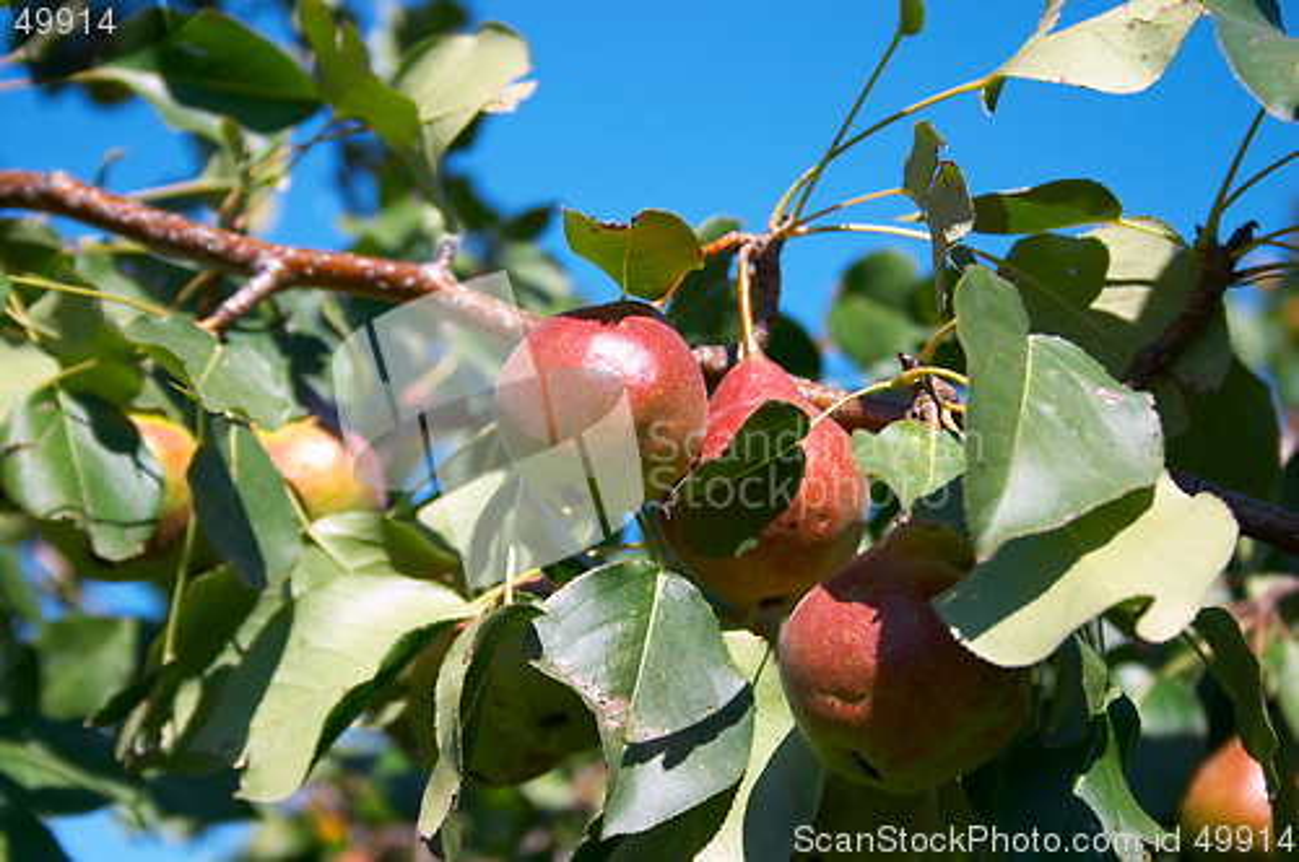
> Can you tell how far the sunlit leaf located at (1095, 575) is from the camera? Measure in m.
Looks like 0.325 m.
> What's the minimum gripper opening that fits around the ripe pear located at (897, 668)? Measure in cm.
6.2 cm wide.
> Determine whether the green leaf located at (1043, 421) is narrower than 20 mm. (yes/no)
no
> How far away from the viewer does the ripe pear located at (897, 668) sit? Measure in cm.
33.9 cm.
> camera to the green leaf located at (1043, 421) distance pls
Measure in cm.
The depth is 32.5 cm.
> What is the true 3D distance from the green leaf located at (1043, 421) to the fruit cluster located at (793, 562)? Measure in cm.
Roughly 9.4 cm.
